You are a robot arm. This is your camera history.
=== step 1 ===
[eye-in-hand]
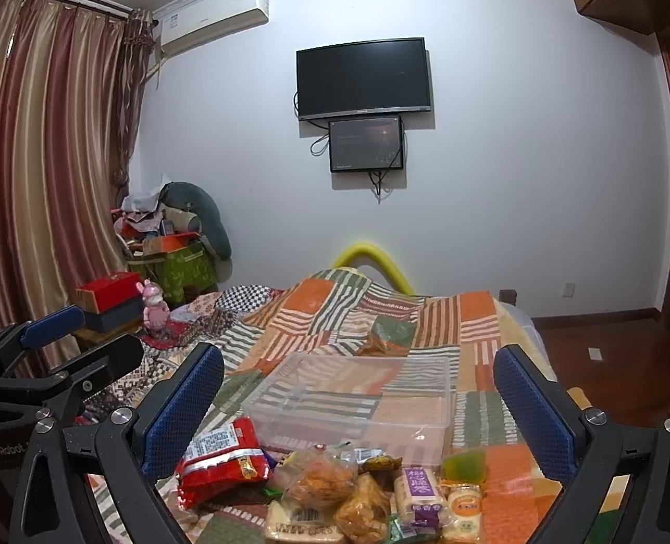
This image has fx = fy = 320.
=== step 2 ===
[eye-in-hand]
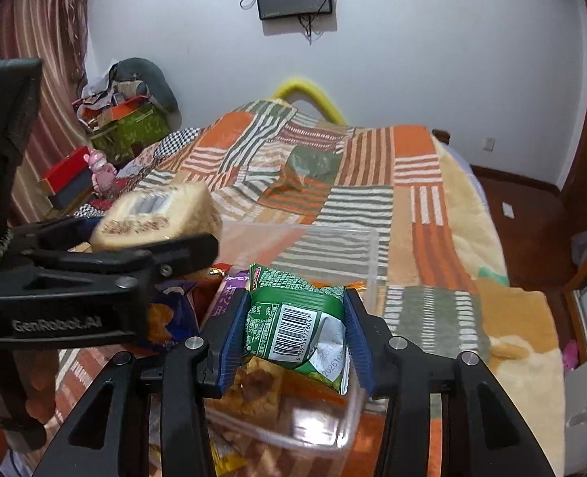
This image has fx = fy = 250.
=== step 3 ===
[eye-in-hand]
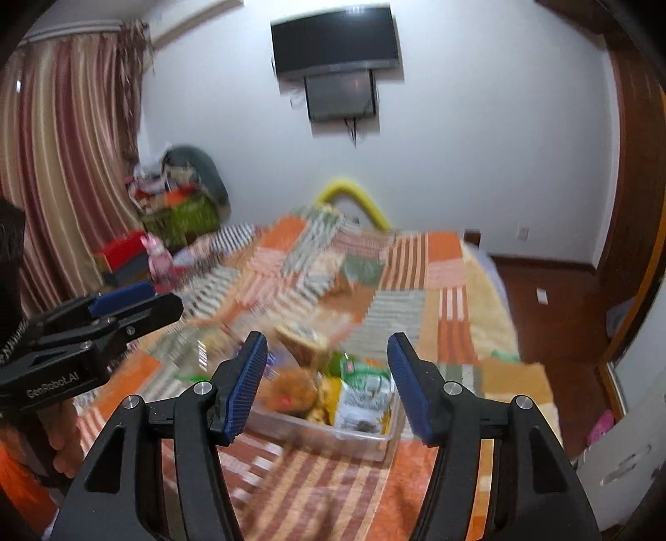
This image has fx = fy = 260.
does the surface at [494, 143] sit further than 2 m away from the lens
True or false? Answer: False
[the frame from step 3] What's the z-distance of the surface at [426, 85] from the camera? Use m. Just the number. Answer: 1.08
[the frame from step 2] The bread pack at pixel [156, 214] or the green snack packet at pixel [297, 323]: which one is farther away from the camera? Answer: bread pack
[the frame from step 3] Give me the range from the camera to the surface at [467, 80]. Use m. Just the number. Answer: 0.99
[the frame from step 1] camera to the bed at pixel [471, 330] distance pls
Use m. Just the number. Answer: 0.75
